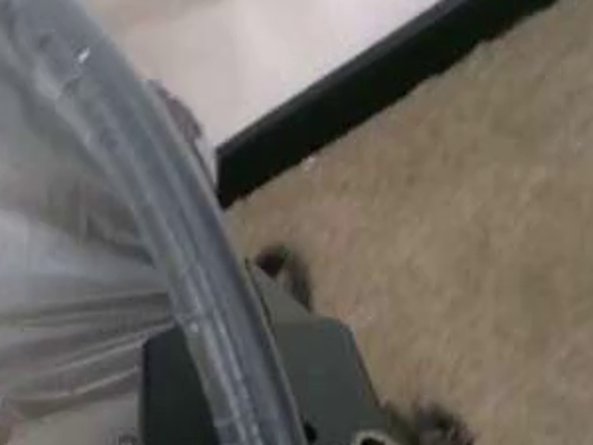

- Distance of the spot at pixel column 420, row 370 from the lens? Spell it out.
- four hundred sixty-four millimetres
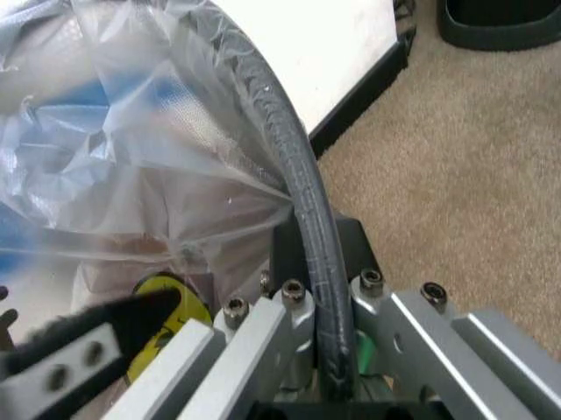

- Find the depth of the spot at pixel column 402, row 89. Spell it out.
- five hundred forty millimetres
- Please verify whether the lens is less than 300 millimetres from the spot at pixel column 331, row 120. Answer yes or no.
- no
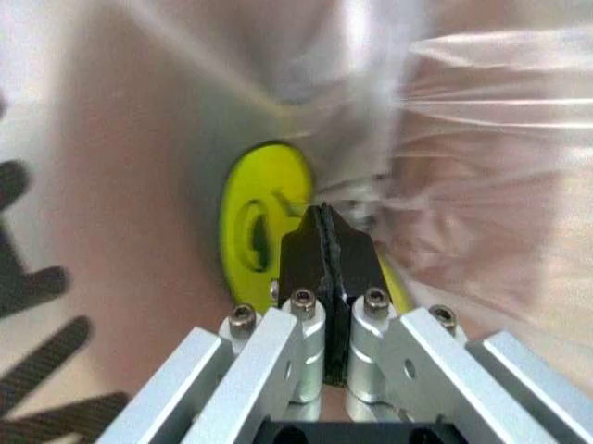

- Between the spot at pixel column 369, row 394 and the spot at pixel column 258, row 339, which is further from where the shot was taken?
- the spot at pixel column 369, row 394
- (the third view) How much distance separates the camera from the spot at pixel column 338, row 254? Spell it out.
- one hundred nine millimetres
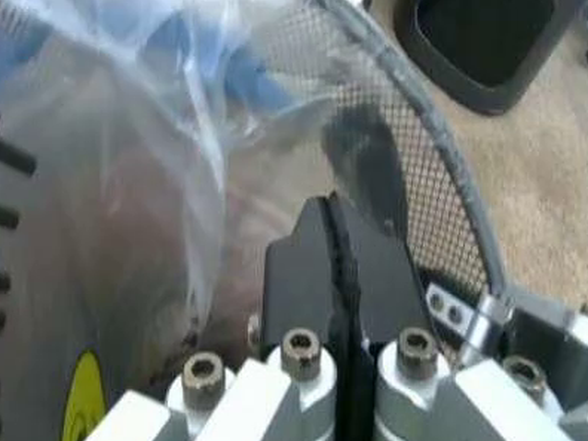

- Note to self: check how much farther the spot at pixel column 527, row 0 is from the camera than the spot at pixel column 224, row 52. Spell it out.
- four hundred twenty-two millimetres
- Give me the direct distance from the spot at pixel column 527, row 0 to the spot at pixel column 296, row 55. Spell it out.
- five hundred thirty-four millimetres
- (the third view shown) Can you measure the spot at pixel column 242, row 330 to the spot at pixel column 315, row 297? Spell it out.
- twenty-two millimetres
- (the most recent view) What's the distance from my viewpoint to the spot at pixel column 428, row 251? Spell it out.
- two hundred thirty-four millimetres
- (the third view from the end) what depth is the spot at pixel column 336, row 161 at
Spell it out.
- five hundred forty millimetres
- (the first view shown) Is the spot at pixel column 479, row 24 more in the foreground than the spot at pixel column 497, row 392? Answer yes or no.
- no
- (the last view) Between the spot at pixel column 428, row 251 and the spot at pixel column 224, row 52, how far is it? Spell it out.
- one hundred eighteen millimetres
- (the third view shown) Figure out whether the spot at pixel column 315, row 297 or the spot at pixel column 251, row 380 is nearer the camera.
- the spot at pixel column 251, row 380
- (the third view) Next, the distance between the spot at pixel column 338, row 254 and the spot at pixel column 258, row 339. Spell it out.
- forty-seven millimetres
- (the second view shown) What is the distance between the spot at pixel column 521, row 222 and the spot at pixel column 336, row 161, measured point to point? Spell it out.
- two hundred eighty-two millimetres
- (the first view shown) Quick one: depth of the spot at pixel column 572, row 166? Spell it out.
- five hundred four millimetres
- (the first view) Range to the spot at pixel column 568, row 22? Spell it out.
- five hundred sixty-two millimetres
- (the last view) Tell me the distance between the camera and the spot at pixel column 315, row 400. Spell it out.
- eighty-six millimetres
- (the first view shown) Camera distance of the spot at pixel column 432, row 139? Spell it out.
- five hundred fifty millimetres
